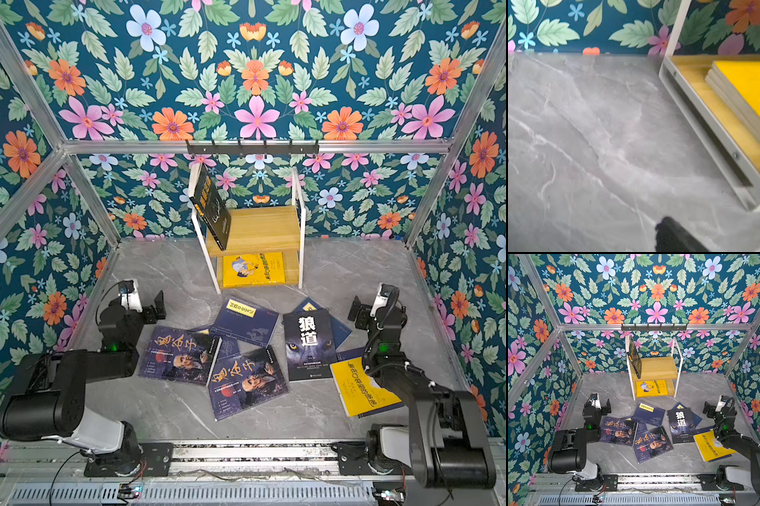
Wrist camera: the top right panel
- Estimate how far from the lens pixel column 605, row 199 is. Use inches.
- 9.8 inches.
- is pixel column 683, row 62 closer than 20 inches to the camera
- Yes.
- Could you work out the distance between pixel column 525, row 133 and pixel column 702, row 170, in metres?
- 0.197 metres.
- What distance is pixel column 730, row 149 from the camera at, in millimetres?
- 295 millimetres.
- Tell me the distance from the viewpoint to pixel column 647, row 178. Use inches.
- 11.0 inches.
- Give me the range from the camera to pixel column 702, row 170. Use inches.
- 12.1 inches.
